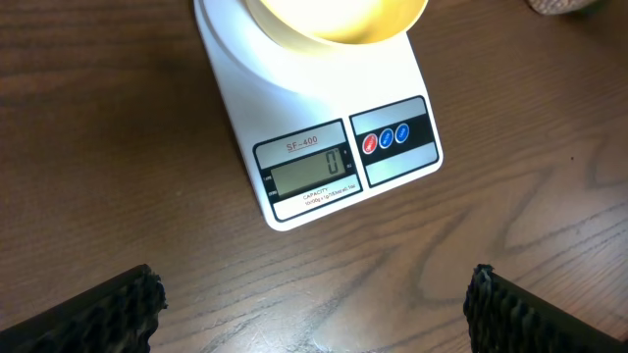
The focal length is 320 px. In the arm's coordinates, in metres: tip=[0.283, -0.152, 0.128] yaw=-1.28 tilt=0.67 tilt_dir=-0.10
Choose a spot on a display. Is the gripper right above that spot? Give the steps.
Display: pixel (317, 168)
Going straight down, the gripper lands at: (258, 251)
Offset right in the picture ~ 0.035 m
Offset up in the picture ~ 0.058 m
Picture right, in the arm's axes = (cos(yaw), sin(yaw)) = (cos(-1.28), sin(-1.28)) = (0.287, -0.958)
Picture up, in the arm's axes = (-sin(yaw), cos(yaw)) = (0.958, 0.287)
Move = offset right * picture right + offset up * picture up = 0.035 * (0.287, -0.958) + 0.058 * (0.958, 0.287) = (0.066, -0.017) m
Goal = tip + move = (0.283, -0.152) + (0.066, -0.017) = (0.349, -0.169) m
Length of the move = sqrt(0.066**2 + (-0.017)**2) = 0.068 m
Lined up (within 0.02 m)? 0.068 >= 0.02, so no
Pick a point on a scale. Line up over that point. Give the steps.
Scale: pixel (330, 112)
Going straight down, the gripper lands at: (258, 251)
Offset right in the picture ~ 0.043 m
Offset up in the picture ~ 0.098 m
Picture right, in the arm's axes = (cos(yaw), sin(yaw)) = (cos(-1.28), sin(-1.28)) = (0.287, -0.958)
Picture up, in the arm's axes = (-sin(yaw), cos(yaw)) = (0.958, 0.287)
Move = offset right * picture right + offset up * picture up = 0.043 * (0.287, -0.958) + 0.098 * (0.958, 0.287) = (0.106, -0.013) m
Goal = tip + move = (0.283, -0.152) + (0.106, -0.013) = (0.389, -0.165) m
Length of the move = sqrt(0.106**2 + (-0.013)**2) = 0.107 m
Lined up already (within 0.02 m)? 0.107 >= 0.02, so no
